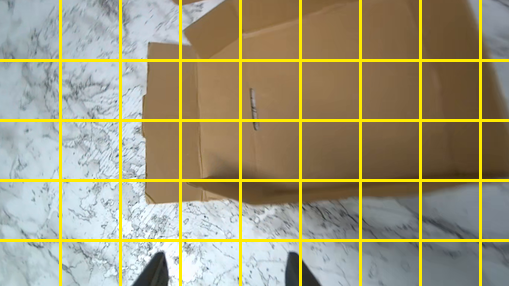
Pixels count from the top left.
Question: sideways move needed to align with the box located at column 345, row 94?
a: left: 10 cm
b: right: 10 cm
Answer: b: right: 10 cm

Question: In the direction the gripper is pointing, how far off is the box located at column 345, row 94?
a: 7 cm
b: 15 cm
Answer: b: 15 cm

